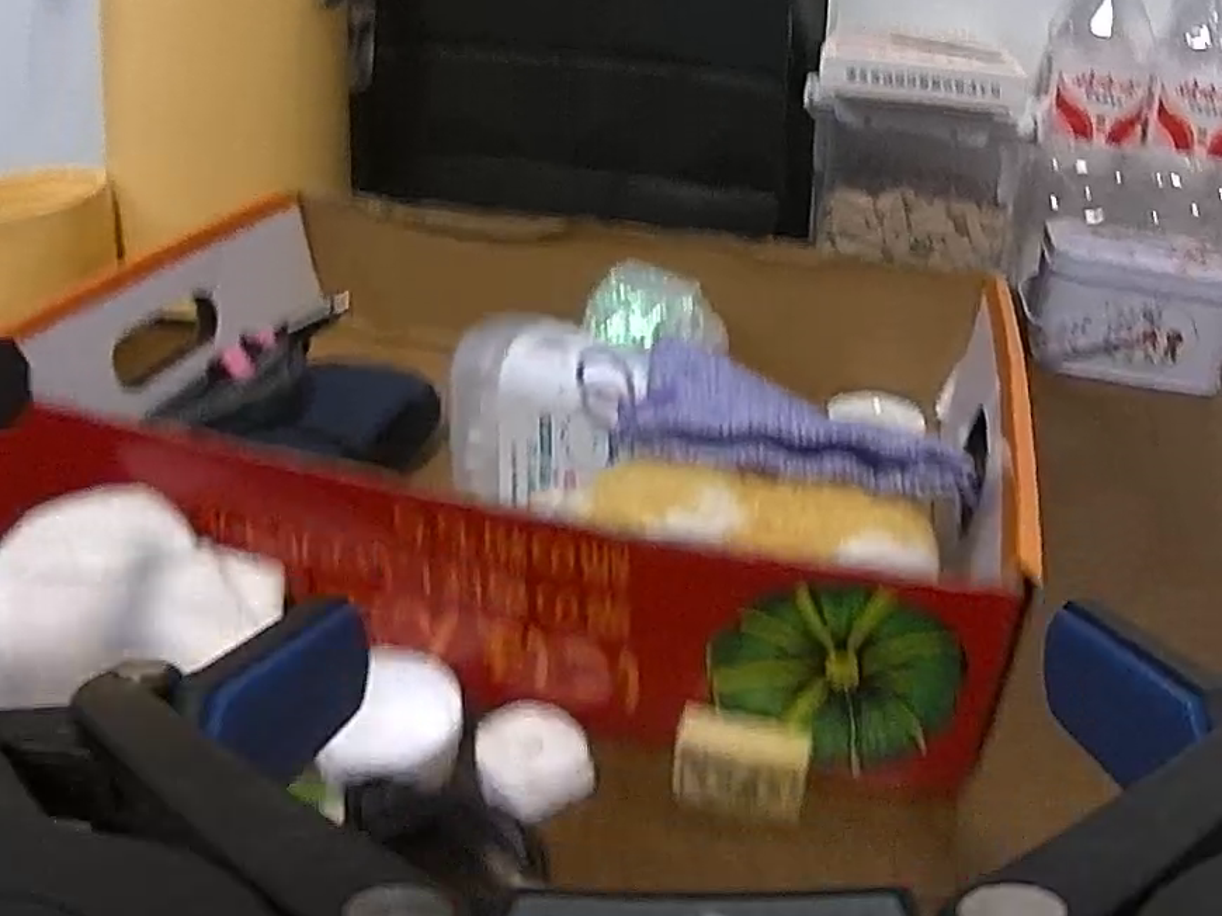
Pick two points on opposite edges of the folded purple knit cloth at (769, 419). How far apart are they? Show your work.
Physical size ~ 8.9 cm
Opposite edges: (637, 398), (960, 450)
Size in pixels = sqrt((960 - 637)**2 + (450 - 398)**2) = 327 px
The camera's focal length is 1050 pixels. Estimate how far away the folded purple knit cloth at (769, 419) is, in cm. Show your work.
Distance = focal length * physical size / size in pixels = 1050 * 8.9 / 327 = 28.6 cm
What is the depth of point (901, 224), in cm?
52.2
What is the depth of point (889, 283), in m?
0.424
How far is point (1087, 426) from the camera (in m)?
0.462
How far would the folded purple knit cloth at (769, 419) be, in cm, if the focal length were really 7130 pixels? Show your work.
Distance = focal length * physical size / size in pixels = 7130 * 8.9 / 327 = 194.1 cm
